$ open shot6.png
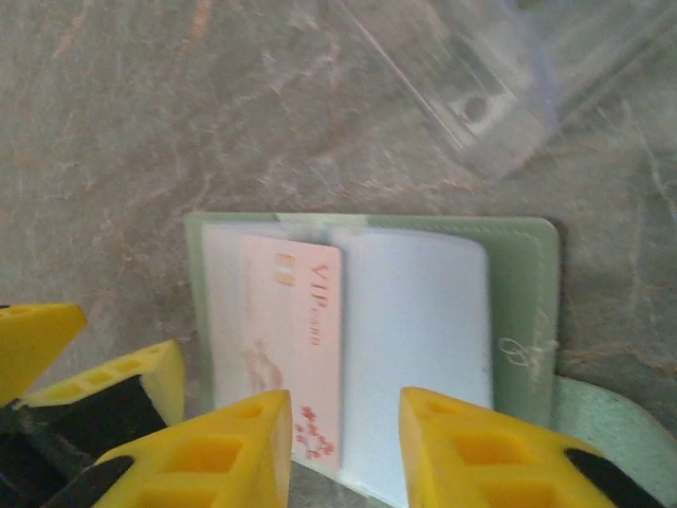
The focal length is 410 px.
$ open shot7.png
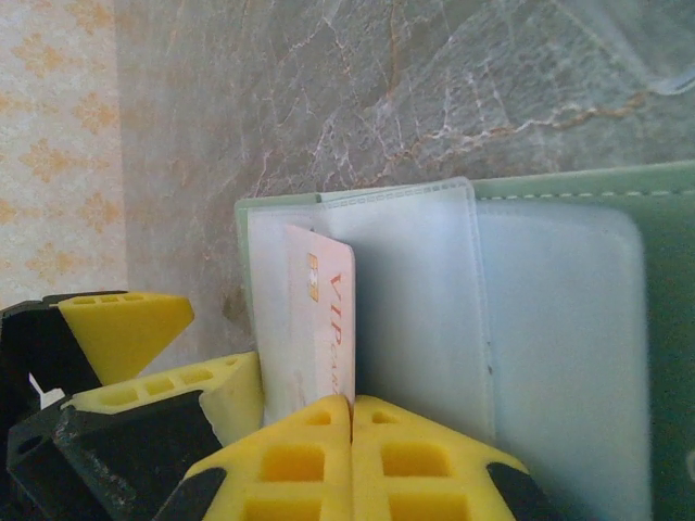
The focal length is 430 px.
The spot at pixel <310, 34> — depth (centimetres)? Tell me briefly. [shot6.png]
Looks like 14.9 cm.
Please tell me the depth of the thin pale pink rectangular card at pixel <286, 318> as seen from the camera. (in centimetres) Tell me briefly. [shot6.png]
16.0 cm.
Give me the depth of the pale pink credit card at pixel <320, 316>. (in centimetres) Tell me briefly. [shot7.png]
Somewhere near 10.9 cm.
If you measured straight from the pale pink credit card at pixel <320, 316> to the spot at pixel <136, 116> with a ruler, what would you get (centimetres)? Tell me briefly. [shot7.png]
approx 45.2 cm
